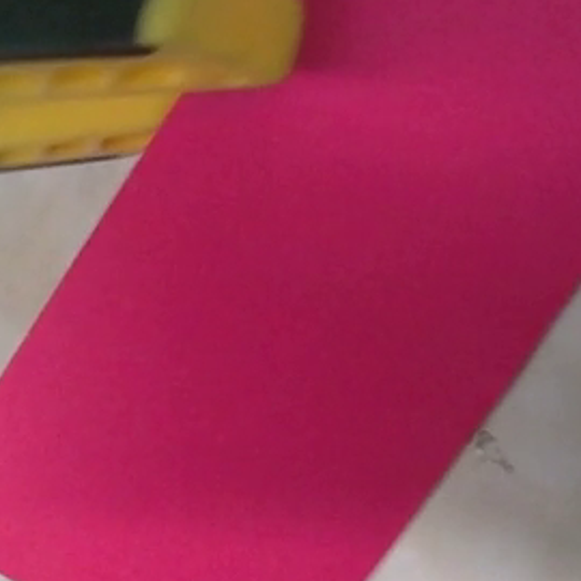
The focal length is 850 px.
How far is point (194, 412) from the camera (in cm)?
17.9
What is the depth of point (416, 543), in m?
0.193
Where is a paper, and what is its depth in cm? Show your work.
Pixel: (341, 252)
Edge pixels: (164, 131), (524, 364)
Size in the image = sqrt((524 - 164)^2 + (364 - 131)^2) = 429 px
Physical size: about 9.2 cm
Distance from the camera = focal length * physical size / size in the image = 850 * 9.2 / 429 = 18.2 cm
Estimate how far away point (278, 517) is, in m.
0.188
